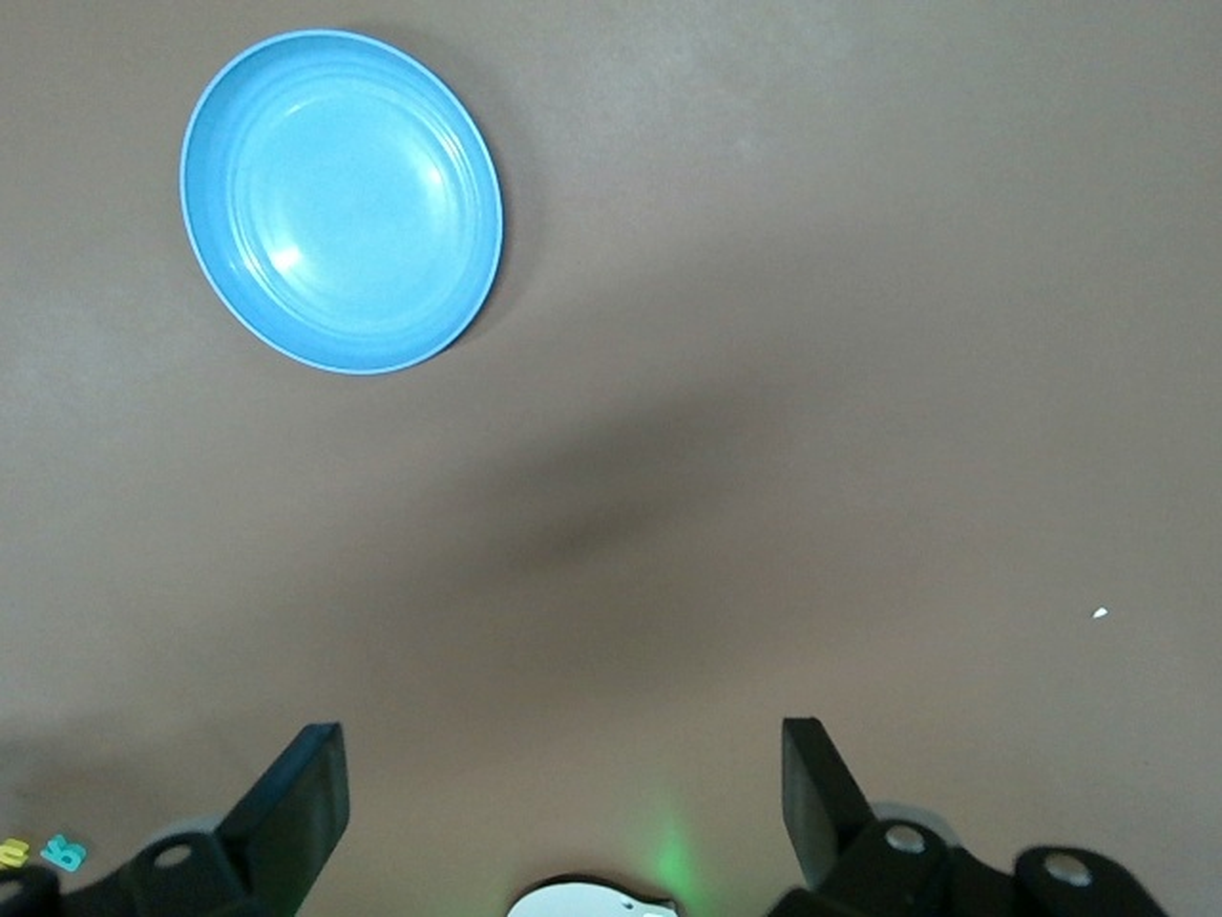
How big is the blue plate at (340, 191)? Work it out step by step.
Actual span ≈ 19.5 cm
Opposite edges: (231, 310), (449, 92)
Apparent span = √((449 − 231)² + (310 − 92)²) = 308 px
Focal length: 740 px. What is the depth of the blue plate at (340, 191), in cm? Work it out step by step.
Depth = focal length × actual span ÷ apparent span = 740 × 19.5 ÷ 308 = 46.9 cm
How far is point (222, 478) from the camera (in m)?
0.536
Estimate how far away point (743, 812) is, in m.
0.622
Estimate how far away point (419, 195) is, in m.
0.453
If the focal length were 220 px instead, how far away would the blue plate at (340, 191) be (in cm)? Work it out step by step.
Depth = focal length × actual span ÷ apparent span = 220 × 19.5 ÷ 308 = 13.9 cm
